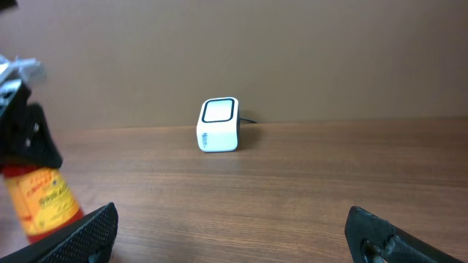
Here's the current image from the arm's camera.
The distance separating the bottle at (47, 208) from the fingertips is 28.5 centimetres.
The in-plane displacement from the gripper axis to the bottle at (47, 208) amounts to 21.5 centimetres to the left and 12.5 centimetres down.
